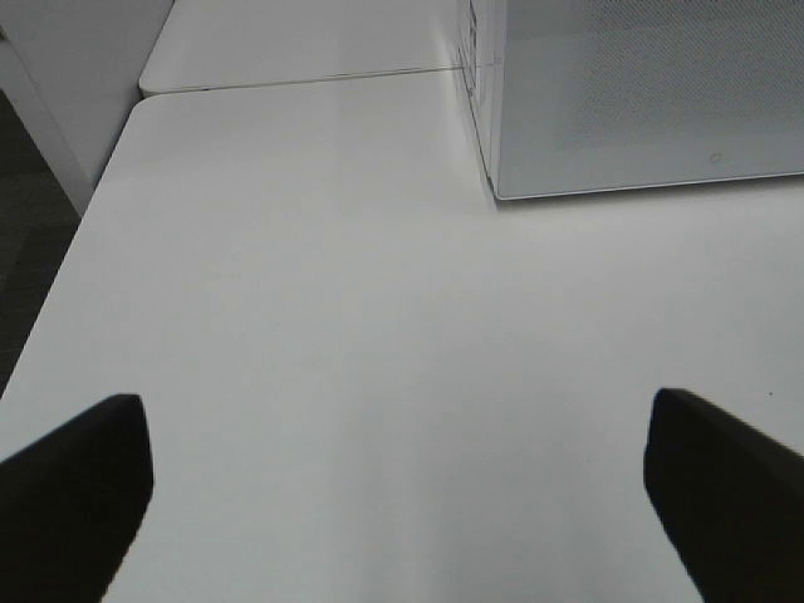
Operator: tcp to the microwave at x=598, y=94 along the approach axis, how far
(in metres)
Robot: 0.360 m
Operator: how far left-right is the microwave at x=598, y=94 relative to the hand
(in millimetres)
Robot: Right by 148 mm
